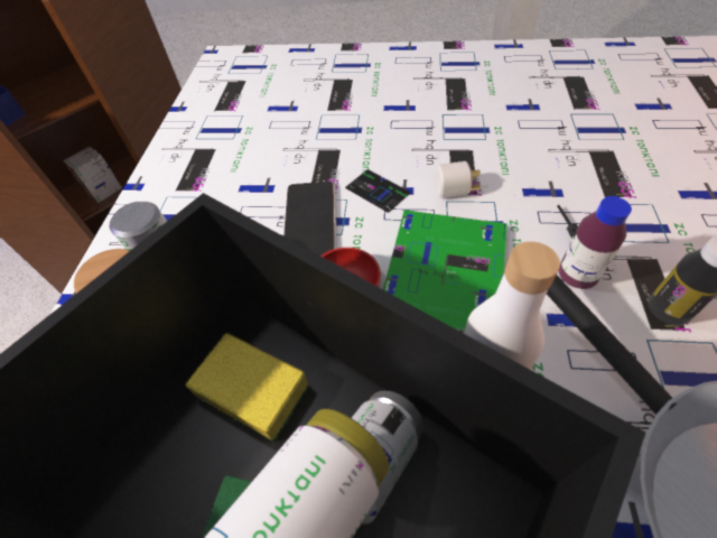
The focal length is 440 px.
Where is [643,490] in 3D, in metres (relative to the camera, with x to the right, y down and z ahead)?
(0.232, 0.180, 0.360)

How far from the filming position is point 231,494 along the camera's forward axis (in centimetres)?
38.3

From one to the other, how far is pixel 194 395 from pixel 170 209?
30.9 cm

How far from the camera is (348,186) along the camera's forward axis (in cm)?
66.6

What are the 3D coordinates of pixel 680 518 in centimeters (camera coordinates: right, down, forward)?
(27.8, 21.5, 38.2)

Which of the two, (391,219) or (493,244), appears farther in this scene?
(391,219)

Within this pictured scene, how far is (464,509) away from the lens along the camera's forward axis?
1.303 feet

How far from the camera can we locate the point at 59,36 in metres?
1.151

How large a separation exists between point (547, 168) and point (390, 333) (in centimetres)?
44.5

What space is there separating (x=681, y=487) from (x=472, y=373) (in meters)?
0.248

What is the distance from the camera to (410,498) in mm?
405

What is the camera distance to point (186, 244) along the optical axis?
421 millimetres

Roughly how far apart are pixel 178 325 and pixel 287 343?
0.391 ft

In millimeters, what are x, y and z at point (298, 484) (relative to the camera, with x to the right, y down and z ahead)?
(-35, 126, 259)

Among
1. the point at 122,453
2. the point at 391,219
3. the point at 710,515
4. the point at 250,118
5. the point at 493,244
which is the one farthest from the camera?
the point at 250,118

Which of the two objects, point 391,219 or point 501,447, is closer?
point 501,447

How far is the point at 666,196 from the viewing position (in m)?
0.614

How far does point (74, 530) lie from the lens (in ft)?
1.333

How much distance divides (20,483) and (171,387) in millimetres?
146

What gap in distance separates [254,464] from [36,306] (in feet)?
5.667

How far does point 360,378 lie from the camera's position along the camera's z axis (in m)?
0.478

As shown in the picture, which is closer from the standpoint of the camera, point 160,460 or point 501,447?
point 501,447

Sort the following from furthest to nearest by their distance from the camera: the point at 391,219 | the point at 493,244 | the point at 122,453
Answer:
the point at 391,219 > the point at 493,244 > the point at 122,453
